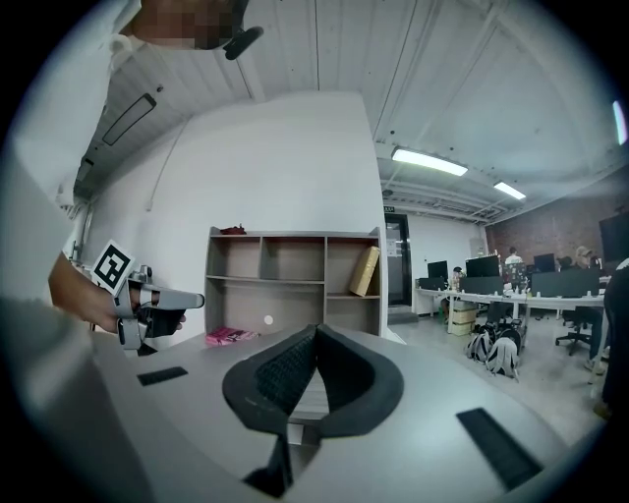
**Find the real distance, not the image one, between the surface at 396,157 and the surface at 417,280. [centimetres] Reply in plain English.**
Going straight from the surface at 396,157 to the surface at 417,280 covers 310.1 centimetres.

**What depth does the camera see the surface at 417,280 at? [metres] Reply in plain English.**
The z-distance from the camera to the surface at 417,280 is 3.343 metres.

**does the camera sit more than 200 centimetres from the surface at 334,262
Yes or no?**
no

